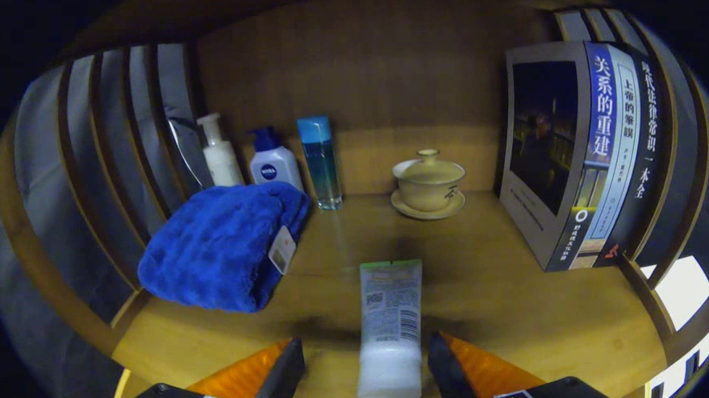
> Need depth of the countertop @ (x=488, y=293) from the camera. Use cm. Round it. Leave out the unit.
19
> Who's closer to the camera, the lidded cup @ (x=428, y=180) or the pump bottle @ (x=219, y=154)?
lidded cup
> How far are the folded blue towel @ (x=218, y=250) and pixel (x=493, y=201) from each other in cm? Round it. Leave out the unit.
34
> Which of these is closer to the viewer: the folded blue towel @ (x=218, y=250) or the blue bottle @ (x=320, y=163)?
folded blue towel
